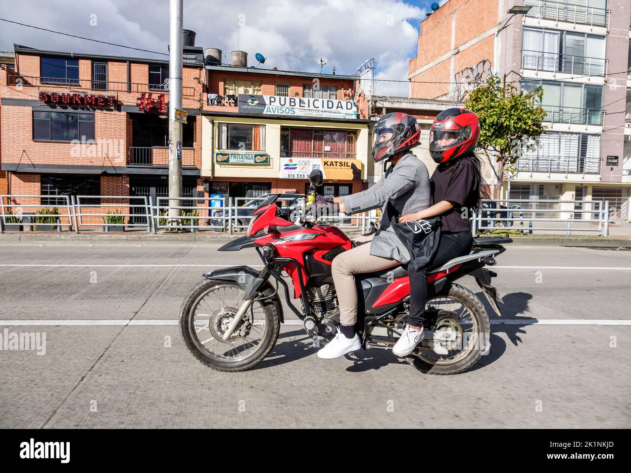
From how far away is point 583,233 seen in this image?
17974 millimetres

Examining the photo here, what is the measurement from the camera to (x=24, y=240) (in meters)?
13.9

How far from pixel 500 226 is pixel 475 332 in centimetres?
1372

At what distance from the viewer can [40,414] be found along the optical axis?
9.55 ft

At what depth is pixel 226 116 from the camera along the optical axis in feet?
96.2

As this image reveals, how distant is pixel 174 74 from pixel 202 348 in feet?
51.6

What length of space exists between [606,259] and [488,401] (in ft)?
31.2

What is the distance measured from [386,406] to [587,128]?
3571 cm

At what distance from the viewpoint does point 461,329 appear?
3708mm

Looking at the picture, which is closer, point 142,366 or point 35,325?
point 142,366

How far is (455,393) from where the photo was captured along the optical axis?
338 cm

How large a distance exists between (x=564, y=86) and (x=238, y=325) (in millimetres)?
35153

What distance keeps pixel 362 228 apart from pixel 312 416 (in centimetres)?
1462

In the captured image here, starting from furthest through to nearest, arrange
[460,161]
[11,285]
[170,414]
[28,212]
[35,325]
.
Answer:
[28,212], [11,285], [35,325], [460,161], [170,414]

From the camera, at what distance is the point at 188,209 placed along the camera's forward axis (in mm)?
16480

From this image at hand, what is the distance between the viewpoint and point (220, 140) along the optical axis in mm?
29640

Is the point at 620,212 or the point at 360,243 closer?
the point at 360,243

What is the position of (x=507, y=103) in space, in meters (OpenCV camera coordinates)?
(7.22, -5.03, 17.98)

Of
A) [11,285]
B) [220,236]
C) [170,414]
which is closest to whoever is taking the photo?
[170,414]

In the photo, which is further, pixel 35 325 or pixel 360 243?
pixel 35 325

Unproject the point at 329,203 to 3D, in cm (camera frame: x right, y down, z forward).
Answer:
(10, -24, 337)

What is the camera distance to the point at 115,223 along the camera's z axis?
17691 mm

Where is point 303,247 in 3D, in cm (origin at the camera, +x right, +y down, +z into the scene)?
(-9, 8, 352)
